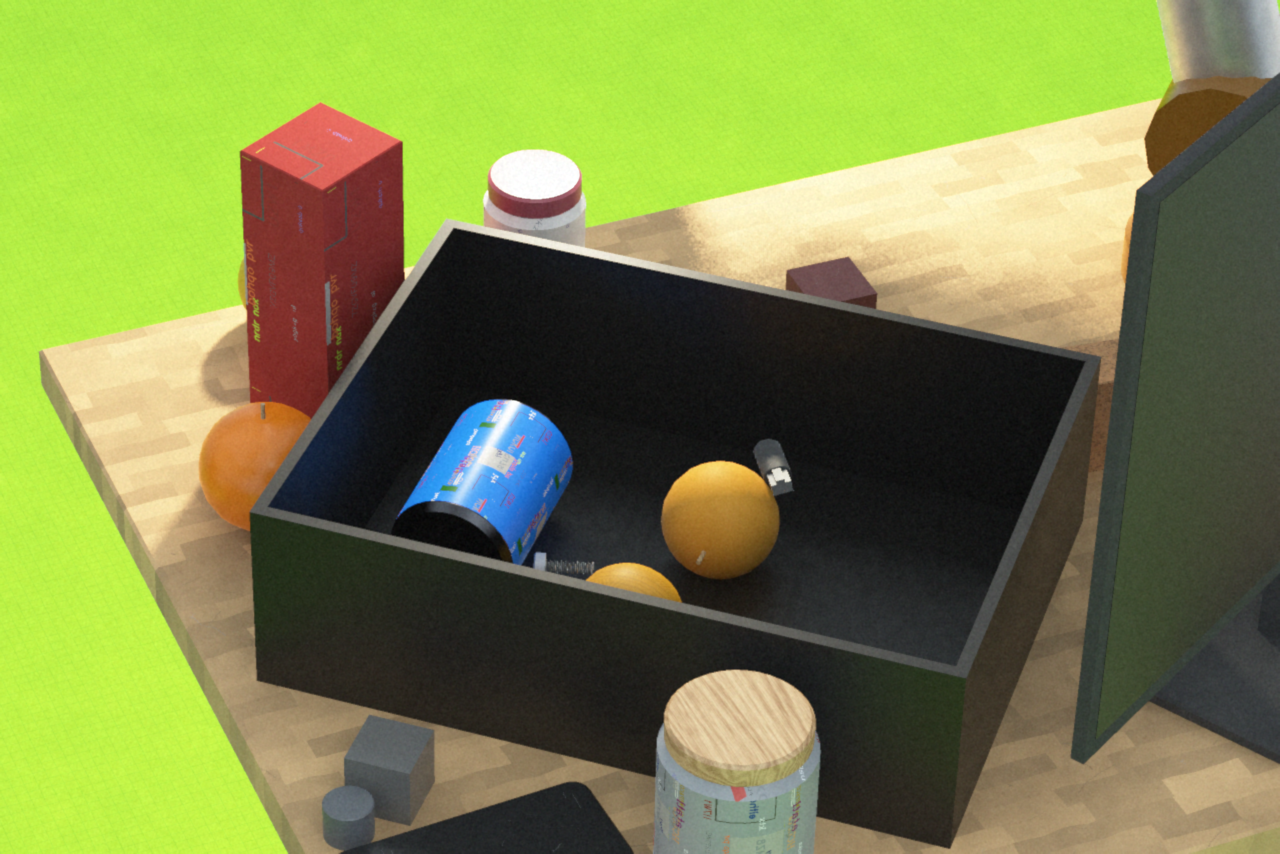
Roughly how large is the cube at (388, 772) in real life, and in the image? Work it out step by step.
Actual span ≈ 5.2 cm
Endpoints: (377, 817), (401, 722)
Span in the image = √((401 − 377)² + (817 − 722)²) = 98 px
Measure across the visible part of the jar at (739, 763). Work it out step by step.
Actual span ≈ 8.3 cm
Endpoints: (656, 760), (818, 766)
Span in the image = √((818 − 656)² + (766 − 760)²) = 162 px
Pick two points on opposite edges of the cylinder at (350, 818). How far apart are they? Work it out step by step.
Actual span ≈ 2.7 cm
Endpoints: (322, 818), (374, 818)
Span in the image = 374 − 322 = 52 px
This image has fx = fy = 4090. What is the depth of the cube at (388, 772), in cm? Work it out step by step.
Depth = focal length × actual span ÷ span in the image = 4090 × 5.2 ÷ 98 = 217.0 cm
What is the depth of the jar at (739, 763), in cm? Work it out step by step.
Depth = focal length × actual span ÷ span in the image = 4090 × 8.3 ÷ 162 = 209.5 cm
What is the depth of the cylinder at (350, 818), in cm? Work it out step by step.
Depth = focal length × actual span ÷ span in the image = 4090 × 2.7 ÷ 52 = 212.4 cm
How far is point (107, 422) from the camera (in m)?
2.466
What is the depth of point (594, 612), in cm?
216.9
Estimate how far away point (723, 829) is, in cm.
208.7
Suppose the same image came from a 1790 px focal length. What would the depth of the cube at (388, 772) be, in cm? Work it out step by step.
Depth = focal length × actual span ÷ span in the image = 1790 × 5.2 ÷ 98 = 95.0 cm
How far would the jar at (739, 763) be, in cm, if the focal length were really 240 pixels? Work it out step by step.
Depth = focal length × actual span ÷ span in the image = 240 × 8.3 ÷ 162 = 12.3 cm
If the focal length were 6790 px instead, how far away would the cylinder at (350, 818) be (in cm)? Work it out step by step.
Depth = focal length × actual span ÷ span in the image = 6790 × 2.7 ÷ 52 = 352.6 cm
